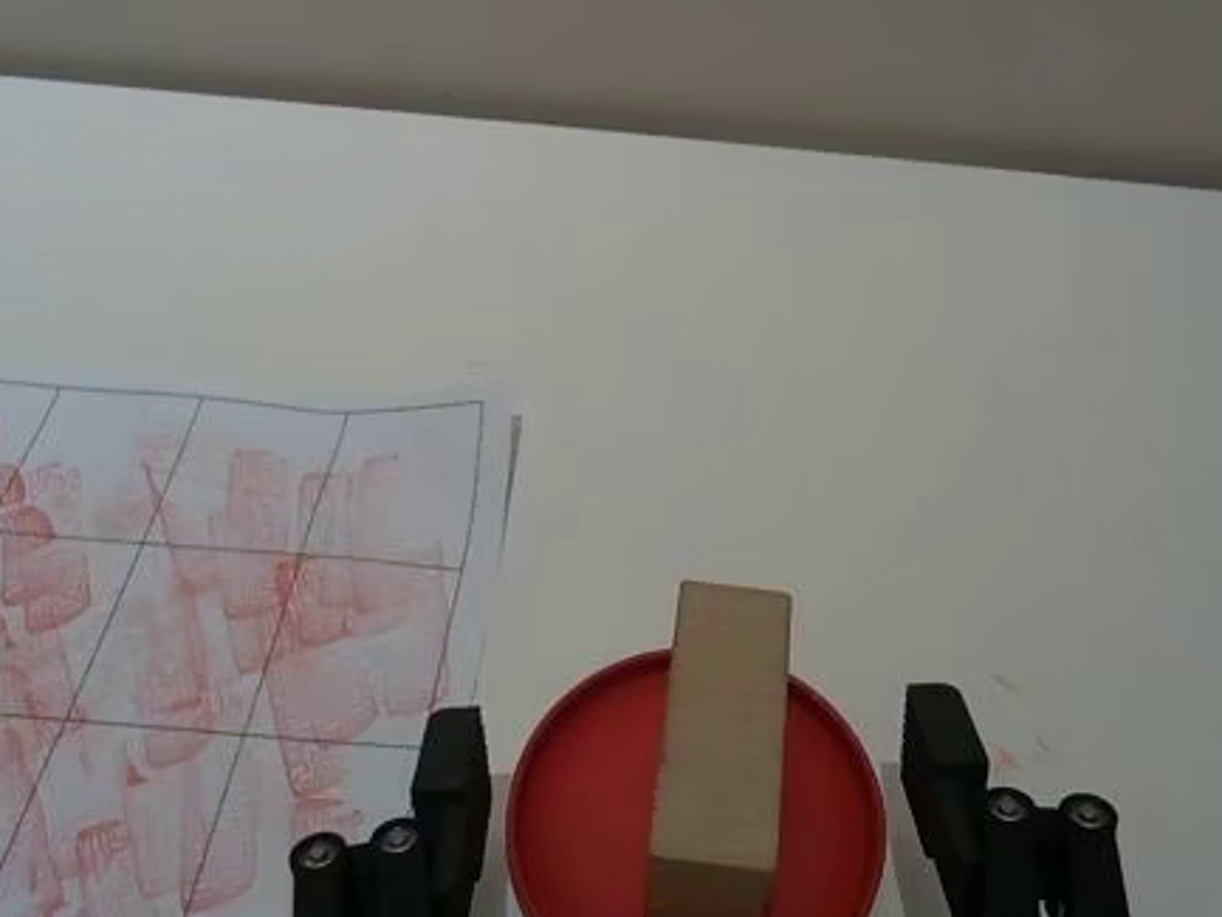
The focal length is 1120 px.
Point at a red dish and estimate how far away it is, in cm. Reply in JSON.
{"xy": [571, 830], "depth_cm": 19.1}
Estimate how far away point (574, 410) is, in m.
0.252
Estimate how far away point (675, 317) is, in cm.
26.8
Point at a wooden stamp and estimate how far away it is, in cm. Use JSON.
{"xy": [723, 746], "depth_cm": 17.0}
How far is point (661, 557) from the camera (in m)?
0.234
